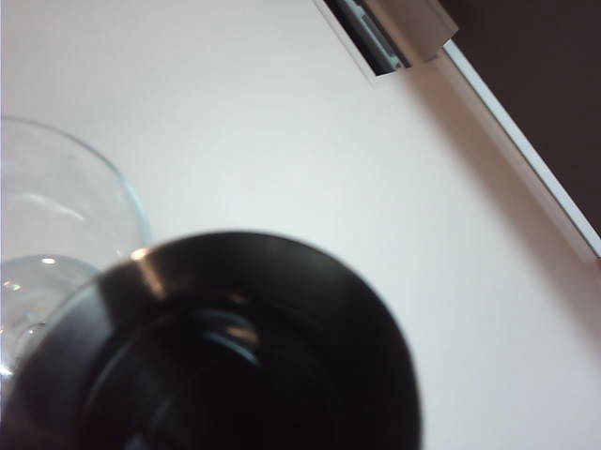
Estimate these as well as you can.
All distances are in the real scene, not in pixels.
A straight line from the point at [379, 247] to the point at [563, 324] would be 22 centimetres long.
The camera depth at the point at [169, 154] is 33 centimetres.
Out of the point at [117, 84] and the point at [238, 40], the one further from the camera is the point at [238, 40].
